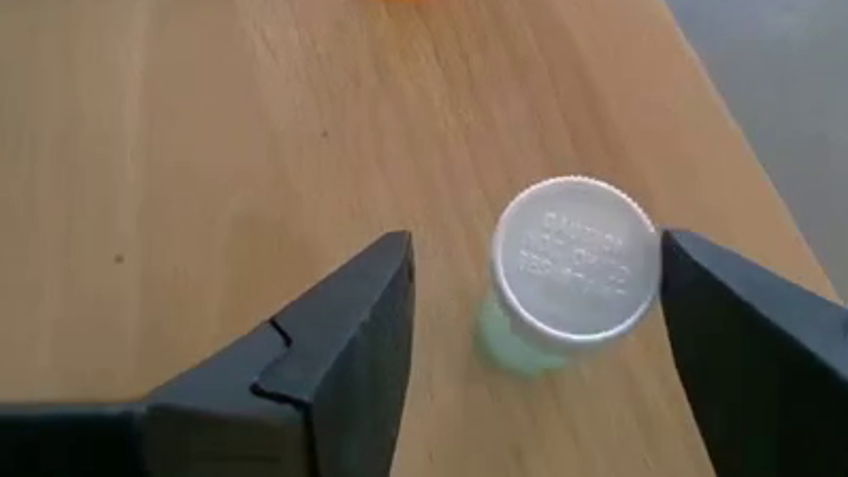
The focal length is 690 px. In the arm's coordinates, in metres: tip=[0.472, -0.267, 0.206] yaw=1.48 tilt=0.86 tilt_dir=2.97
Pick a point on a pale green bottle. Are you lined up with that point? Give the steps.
Pale green bottle: pixel (565, 273)
Going straight down, the gripper lands at: (550, 257)
Offset right in the image ≈ 0.001 m
Offset up in the image ≈ -0.004 m
Image right, in the arm's axes = (cos(yaw), sin(yaw)) = (cos(1.48), sin(1.48)) = (0.091, 0.996)
Image up, in the arm's axes = (-sin(yaw), cos(yaw)) = (-0.996, 0.091)
Move = offset right × image right + offset up × image up = 0.001 × (0.091, 0.996) + (-0.004) × (-0.996, 0.091) = (0.004, 0.001) m
New position = tip + move = (0.472, -0.267) + (0.004, 0.001) = (0.476, -0.266) m
Length of the move = √(0.004² + 0.001²) = 0.004 m
Lined up (within 0.02 m)? 0.004 < 0.02, so yes
